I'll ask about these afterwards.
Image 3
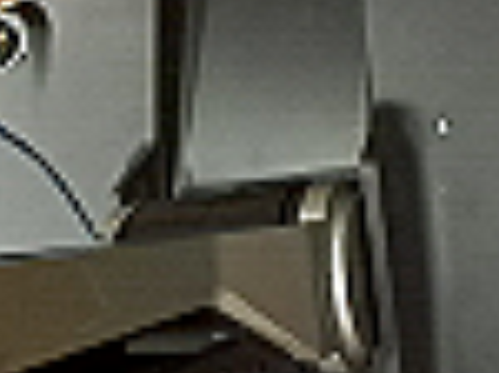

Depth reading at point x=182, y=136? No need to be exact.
21 inches
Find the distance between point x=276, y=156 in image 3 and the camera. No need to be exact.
19 inches
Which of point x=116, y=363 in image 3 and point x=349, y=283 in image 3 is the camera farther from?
point x=349, y=283 in image 3
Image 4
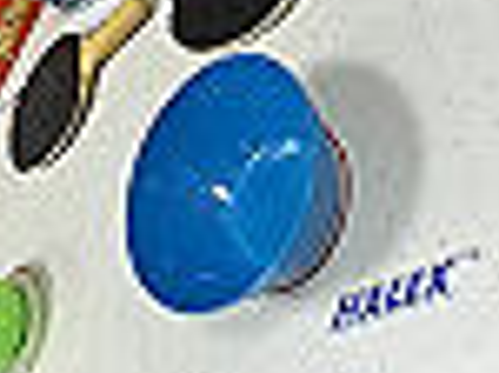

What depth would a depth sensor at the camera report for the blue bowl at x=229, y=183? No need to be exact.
17 inches
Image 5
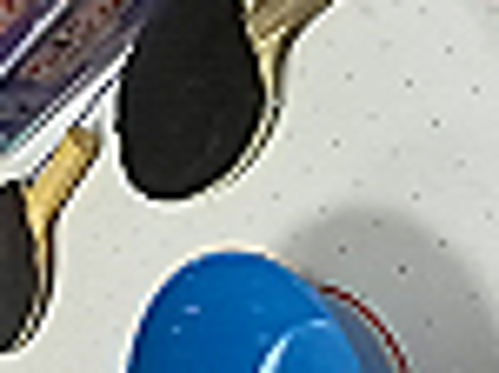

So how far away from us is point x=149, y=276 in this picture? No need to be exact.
16 inches
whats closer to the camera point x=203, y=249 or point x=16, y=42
point x=203, y=249
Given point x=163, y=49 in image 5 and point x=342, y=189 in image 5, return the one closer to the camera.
point x=342, y=189 in image 5
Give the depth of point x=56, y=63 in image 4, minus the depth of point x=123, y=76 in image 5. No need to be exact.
8 inches
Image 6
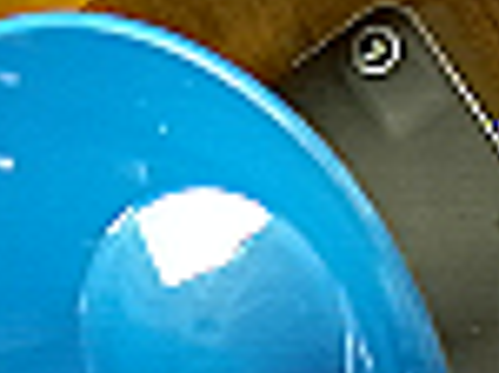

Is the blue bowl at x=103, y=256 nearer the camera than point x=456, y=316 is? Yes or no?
yes
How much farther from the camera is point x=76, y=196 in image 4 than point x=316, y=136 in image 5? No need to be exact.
10 inches
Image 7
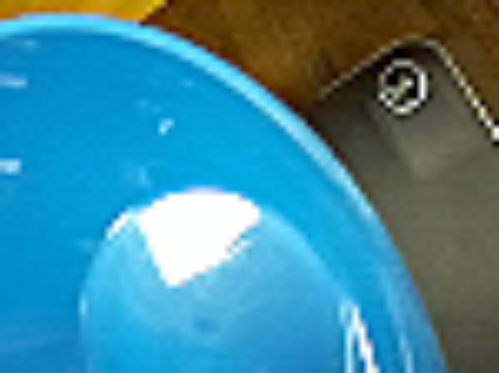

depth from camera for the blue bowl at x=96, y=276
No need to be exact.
8 inches
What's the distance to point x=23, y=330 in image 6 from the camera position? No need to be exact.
8 inches
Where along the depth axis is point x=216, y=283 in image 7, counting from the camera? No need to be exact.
7 inches
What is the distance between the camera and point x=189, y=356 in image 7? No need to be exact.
8 inches
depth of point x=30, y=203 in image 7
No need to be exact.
8 inches
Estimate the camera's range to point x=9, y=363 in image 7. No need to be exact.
8 inches
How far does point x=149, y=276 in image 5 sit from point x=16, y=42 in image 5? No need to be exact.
8 inches
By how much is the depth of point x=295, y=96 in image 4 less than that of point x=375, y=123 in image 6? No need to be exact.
12 inches
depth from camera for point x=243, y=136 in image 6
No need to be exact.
6 inches
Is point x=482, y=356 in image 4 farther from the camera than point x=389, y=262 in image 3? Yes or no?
no
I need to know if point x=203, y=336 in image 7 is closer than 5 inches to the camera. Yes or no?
no
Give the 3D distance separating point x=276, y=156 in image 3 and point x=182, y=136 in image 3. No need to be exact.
4 inches
